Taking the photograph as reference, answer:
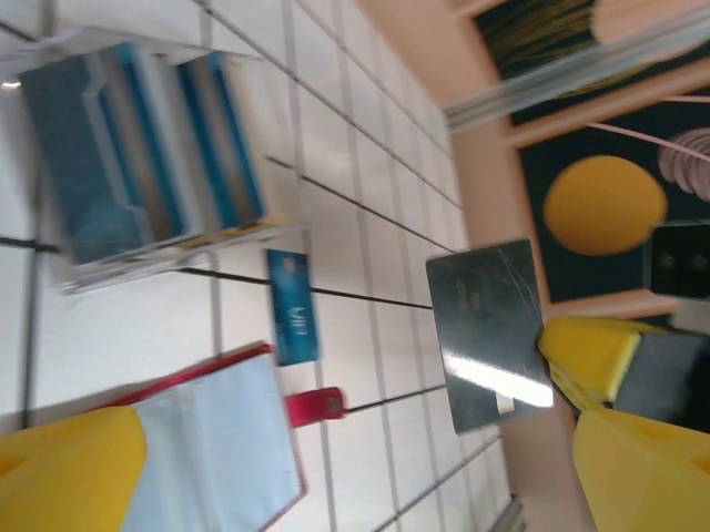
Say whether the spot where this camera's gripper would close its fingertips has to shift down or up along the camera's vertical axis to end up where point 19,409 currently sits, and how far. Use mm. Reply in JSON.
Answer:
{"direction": "down", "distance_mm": 21}

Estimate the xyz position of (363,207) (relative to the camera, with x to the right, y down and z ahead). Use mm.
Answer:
(11, -66, 474)

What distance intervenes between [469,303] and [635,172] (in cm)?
71.6

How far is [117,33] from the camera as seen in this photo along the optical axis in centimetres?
24.6

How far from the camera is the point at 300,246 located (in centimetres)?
35.7

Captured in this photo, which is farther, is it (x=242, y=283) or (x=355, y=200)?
(x=355, y=200)

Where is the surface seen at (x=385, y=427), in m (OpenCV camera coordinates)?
(0.031, 0.150, 0.414)

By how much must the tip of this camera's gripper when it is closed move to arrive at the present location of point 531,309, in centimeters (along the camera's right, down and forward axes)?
(8.4, -1.5, 11.5)

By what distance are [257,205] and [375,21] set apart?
0.525m

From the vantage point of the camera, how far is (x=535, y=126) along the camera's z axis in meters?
0.842

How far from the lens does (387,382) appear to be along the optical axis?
1.438 feet

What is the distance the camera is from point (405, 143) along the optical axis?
2.076ft

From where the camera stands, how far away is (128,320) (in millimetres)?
218

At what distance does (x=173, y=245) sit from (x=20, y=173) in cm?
7.2

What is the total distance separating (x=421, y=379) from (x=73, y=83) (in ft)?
1.417

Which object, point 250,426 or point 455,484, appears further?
point 455,484

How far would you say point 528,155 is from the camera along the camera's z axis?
83.9 centimetres

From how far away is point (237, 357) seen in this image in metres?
0.271

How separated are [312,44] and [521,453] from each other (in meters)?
0.712

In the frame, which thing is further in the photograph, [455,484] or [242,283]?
[455,484]

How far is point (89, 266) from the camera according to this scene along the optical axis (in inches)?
7.65

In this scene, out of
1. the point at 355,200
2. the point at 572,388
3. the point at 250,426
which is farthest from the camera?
the point at 355,200

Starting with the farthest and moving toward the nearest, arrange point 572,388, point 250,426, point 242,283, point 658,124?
point 658,124 → point 242,283 → point 250,426 → point 572,388

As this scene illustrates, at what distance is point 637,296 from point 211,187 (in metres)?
0.741

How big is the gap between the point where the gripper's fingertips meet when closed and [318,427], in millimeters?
251

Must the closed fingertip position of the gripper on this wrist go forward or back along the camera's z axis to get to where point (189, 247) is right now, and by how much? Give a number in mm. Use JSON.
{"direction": "forward", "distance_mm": 112}

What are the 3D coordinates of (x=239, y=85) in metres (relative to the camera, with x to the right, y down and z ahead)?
(-0.058, -0.093, 0.221)
